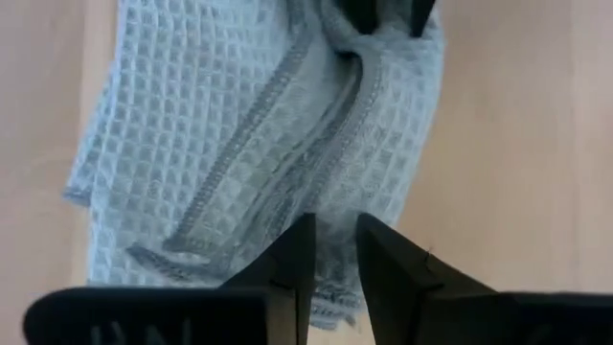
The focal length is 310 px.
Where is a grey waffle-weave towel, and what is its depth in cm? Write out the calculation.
Position in the image: (259, 127)
Endpoints: (94, 111), (412, 173)
Size in pixels = √((412 − 94)² + (173 − 111)²) = 324 px
Real size ≈ 13.7 cm
Depth = focal length × real size ÷ size in pixels = 310 × 13.7 ÷ 324 = 13.1 cm
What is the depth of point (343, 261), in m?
0.11
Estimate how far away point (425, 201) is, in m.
0.14
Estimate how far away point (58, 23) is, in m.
0.16
